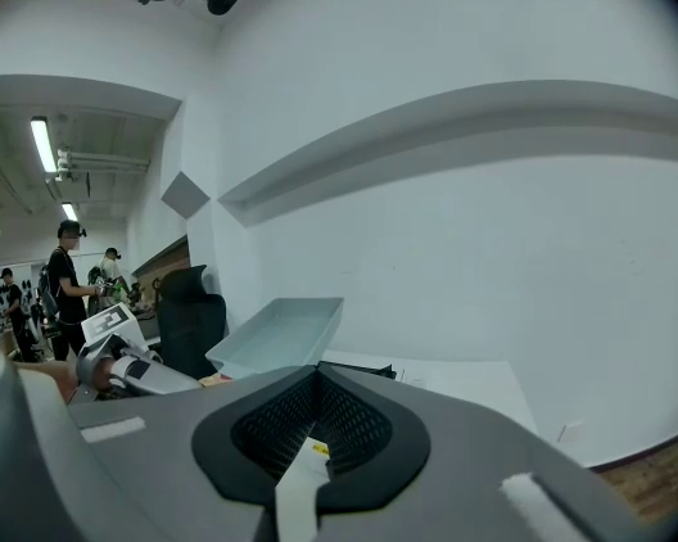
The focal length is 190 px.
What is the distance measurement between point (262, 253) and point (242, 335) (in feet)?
2.279

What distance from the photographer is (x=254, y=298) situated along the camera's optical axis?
98.4 cm

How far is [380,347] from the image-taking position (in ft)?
2.270

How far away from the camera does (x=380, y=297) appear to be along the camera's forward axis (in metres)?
0.673

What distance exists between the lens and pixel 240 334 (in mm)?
294

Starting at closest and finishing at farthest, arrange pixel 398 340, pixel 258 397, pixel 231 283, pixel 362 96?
pixel 258 397
pixel 362 96
pixel 398 340
pixel 231 283

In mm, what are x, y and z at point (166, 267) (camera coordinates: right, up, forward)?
(-2060, 46, 1818)

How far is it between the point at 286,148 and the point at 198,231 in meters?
0.700

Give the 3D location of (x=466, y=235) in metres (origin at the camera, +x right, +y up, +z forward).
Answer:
(0.380, 0.105, 0.524)

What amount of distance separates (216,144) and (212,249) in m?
0.557

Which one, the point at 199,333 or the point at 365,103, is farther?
the point at 199,333

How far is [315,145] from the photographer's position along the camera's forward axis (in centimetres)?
57.0

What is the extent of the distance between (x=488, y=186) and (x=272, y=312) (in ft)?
2.197

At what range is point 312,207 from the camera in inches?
29.74

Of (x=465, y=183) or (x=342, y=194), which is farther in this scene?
(x=342, y=194)

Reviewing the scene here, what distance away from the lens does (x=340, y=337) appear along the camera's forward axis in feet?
2.518

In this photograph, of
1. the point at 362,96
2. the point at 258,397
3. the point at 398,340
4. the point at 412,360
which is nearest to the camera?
the point at 258,397

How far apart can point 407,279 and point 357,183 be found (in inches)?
14.80

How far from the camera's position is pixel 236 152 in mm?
710

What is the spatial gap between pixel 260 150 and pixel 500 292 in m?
0.951

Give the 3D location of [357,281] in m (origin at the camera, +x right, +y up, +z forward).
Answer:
(0.068, -0.040, 0.706)

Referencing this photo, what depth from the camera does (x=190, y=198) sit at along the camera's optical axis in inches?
32.34

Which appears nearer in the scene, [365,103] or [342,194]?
[365,103]
